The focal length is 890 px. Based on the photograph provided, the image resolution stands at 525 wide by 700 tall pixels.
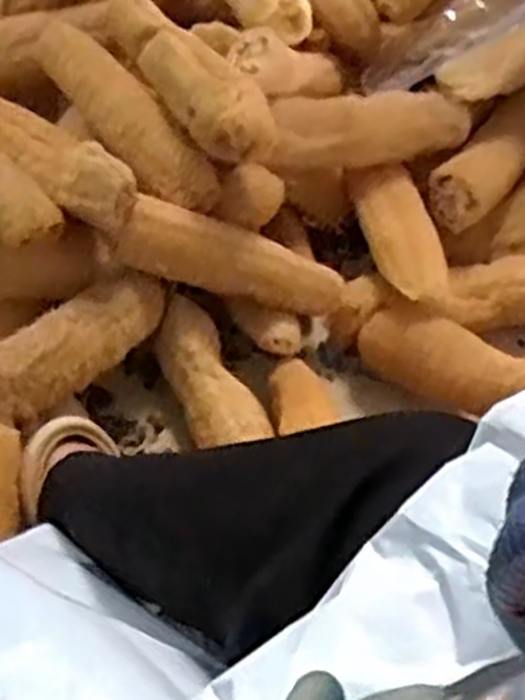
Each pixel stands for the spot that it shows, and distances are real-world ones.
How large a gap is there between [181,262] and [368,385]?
0.22 m

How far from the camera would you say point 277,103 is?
0.89 meters

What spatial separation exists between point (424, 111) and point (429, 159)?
52 millimetres

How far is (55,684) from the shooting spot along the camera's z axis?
402mm

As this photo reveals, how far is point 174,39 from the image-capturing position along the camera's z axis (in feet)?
2.72

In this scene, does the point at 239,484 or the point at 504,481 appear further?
the point at 239,484

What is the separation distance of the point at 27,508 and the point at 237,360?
0.28m

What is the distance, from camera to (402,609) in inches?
10.92

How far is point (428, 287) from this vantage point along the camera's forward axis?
2.776 feet

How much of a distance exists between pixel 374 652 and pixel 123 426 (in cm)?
59.7

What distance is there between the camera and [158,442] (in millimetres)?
842

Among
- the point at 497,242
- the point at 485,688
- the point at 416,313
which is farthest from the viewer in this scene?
the point at 497,242

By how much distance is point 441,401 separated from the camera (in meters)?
0.82

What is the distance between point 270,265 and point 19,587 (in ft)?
1.47

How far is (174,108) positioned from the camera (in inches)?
32.25

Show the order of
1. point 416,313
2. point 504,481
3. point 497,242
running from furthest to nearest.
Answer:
point 497,242
point 416,313
point 504,481

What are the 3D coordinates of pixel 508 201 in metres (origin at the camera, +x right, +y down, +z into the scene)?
(0.258, -0.156, 0.949)

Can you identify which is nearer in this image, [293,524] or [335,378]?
[293,524]

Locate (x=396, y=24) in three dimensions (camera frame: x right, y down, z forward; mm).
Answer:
(151, -368, 1035)

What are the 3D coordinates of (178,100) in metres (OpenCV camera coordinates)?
(-0.075, -0.222, 0.811)

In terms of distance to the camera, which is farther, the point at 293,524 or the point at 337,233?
the point at 337,233

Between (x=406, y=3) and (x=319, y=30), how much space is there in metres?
0.11

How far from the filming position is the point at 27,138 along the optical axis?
84.7 centimetres
